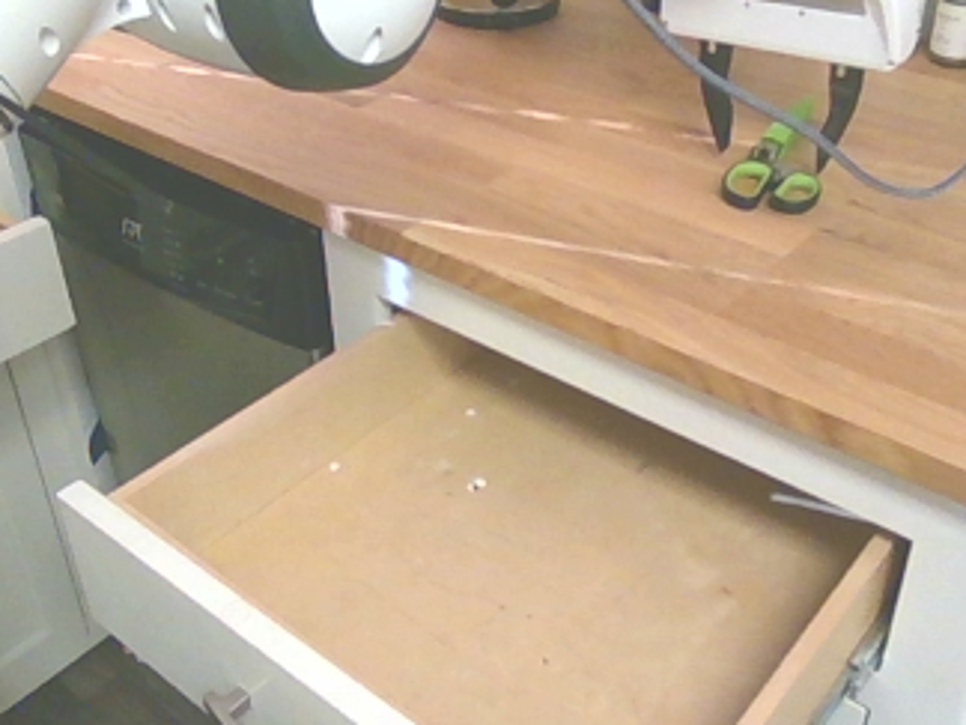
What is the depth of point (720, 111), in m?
0.944
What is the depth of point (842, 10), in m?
0.830
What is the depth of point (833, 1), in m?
0.834
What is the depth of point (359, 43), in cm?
44.4
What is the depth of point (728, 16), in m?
0.889
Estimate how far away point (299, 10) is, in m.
0.425
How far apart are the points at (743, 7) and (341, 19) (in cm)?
52.4
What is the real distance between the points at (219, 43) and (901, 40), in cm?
54.1
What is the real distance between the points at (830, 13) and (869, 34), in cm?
3.2
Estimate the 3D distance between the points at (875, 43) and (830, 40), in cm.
3.4
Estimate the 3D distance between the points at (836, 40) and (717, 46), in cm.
10.4
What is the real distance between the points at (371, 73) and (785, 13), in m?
0.496
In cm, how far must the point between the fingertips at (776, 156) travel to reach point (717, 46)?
10.5
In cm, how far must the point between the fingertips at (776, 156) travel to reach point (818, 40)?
11.9
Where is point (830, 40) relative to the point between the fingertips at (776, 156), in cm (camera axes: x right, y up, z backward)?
1.5, 7.5, 9.7
